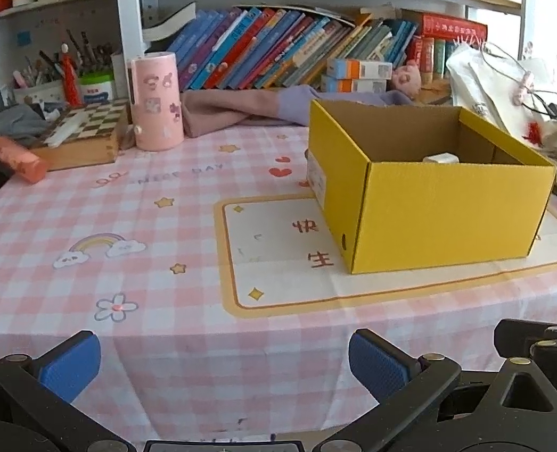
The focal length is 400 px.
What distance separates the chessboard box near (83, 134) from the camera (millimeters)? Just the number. 593
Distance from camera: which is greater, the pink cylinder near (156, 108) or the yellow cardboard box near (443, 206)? pink cylinder
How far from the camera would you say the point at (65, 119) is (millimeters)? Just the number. 695
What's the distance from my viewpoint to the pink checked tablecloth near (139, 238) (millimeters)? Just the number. 425
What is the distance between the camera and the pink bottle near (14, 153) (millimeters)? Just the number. 528
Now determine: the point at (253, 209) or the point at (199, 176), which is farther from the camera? point at (199, 176)
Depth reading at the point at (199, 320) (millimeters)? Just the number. 324
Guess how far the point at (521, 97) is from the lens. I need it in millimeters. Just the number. 685
